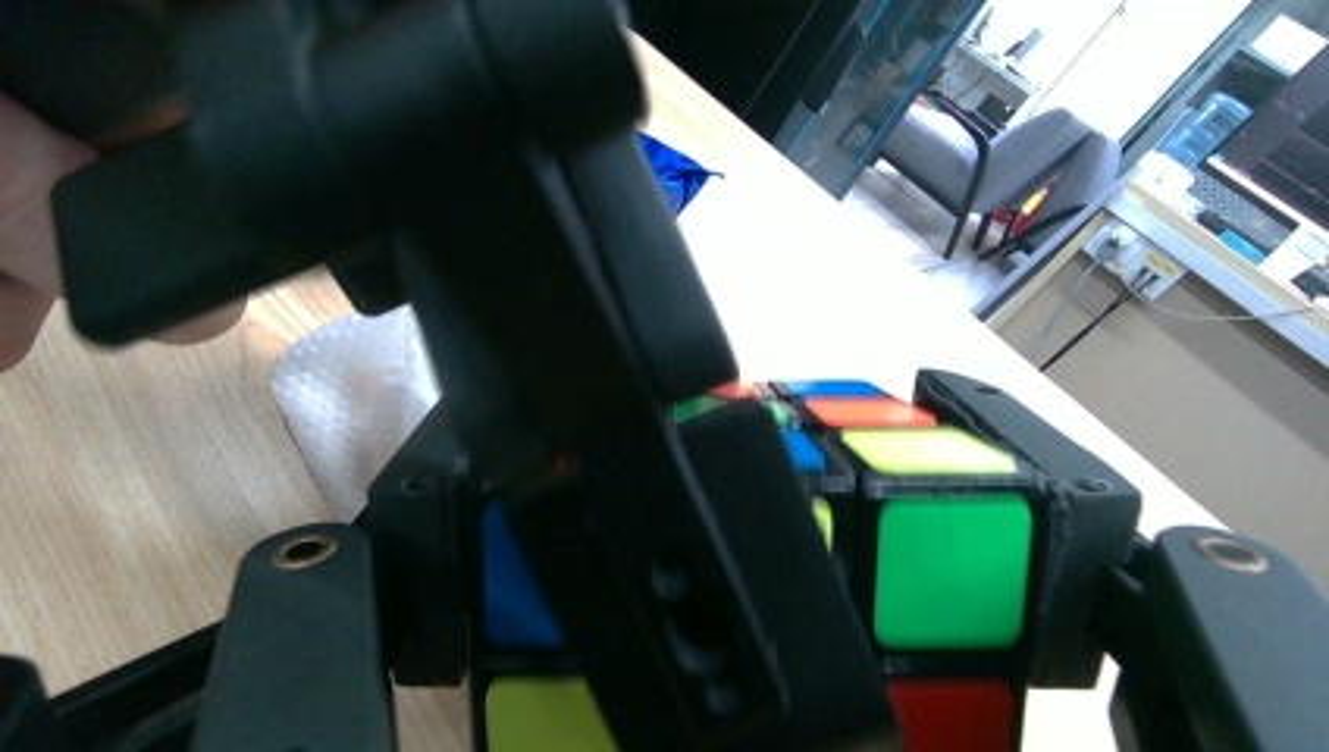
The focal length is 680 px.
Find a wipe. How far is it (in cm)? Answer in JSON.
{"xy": [346, 390], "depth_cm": 18.7}
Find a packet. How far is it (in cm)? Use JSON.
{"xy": [681, 173], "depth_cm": 32.8}
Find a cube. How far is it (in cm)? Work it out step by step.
Pixel: (923, 534)
Edge pixels: (952, 496), (952, 650)
Span in pixels = 650 - 496 = 154 px
True span ≈ 1.7 cm
Depth = focal length × true span / span in pixels = 680 × 1.7 / 154 = 7.5 cm
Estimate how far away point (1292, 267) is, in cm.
128.9
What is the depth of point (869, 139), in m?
1.928
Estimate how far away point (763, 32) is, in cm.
135.1
